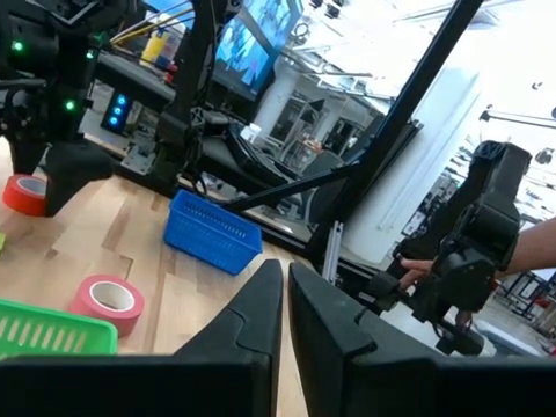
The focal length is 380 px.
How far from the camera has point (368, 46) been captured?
4.324 meters

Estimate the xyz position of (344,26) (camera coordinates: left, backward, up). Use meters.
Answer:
(-0.745, -4.292, 2.058)

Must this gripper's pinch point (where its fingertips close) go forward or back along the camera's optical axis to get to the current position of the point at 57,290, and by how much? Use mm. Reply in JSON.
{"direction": "forward", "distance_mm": 269}

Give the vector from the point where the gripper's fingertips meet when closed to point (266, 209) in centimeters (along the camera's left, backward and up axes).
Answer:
(3.2, -87.4, 1.8)

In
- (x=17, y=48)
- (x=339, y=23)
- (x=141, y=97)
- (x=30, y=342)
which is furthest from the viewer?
(x=339, y=23)

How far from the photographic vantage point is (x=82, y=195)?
0.600 metres

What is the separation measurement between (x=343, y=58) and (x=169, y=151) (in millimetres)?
4082

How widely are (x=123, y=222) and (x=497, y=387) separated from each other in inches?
24.08

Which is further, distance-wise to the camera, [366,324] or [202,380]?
[366,324]

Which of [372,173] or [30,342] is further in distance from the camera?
[372,173]

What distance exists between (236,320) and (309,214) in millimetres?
905

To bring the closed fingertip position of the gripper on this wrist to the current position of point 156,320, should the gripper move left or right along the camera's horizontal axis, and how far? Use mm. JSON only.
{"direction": "left", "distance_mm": 141}

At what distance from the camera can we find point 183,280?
1.716ft

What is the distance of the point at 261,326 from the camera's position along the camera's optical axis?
68 mm

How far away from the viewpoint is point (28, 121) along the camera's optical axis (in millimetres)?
396

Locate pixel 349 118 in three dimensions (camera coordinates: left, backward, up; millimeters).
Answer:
(-787, -4257, 1000)

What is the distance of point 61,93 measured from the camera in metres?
0.390

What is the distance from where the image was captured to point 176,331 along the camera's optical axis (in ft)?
1.364

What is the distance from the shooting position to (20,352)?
0.245m

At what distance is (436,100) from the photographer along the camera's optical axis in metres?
3.610

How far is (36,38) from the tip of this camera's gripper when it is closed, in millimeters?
372

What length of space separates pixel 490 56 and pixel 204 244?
4096mm

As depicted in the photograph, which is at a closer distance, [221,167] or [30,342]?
[30,342]

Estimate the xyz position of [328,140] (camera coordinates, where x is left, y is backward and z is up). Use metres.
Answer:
(-0.564, -4.316, 0.767)

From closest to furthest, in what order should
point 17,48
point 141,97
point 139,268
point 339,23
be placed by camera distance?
point 17,48 → point 139,268 → point 141,97 → point 339,23

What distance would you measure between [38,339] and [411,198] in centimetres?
376.4

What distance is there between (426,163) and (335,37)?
184.2 centimetres
